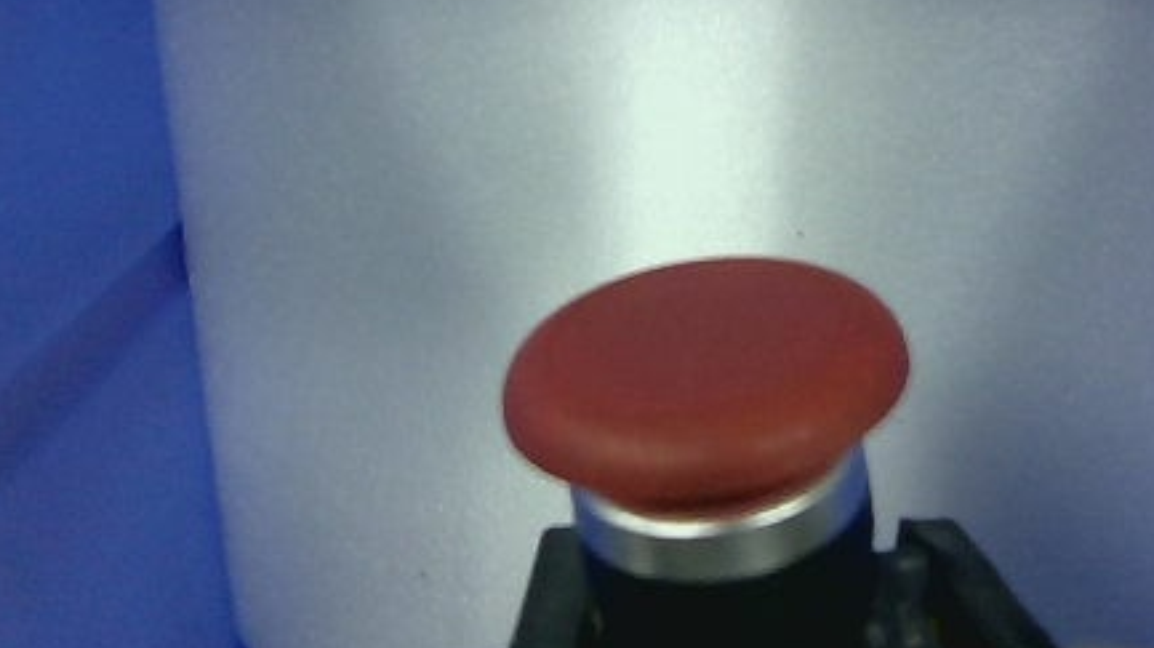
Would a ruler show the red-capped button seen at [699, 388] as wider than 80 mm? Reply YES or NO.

NO

